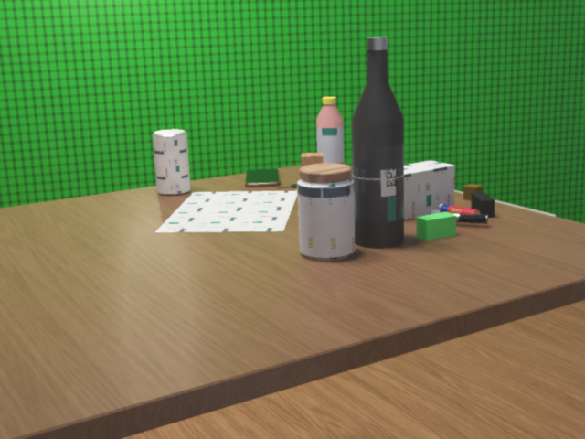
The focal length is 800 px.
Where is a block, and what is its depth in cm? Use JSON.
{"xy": [483, 203], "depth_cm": 132.1}
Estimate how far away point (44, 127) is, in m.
3.559
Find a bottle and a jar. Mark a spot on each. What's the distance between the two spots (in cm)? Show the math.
Bottle: at (377, 156), depth ≈ 114.5 cm
Jar: at (326, 211), depth ≈ 110.8 cm
Difference across the image ≈ 10.8 cm
Depth difference = 114.5 - 110.8 = 3.7 cm
Distance = sqrt(difference across the image^2 + depth difference^2) = sqrt(10.8^2 + 3.7^2) = 11.4 cm
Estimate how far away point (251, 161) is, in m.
3.851
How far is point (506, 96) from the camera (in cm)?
413.8
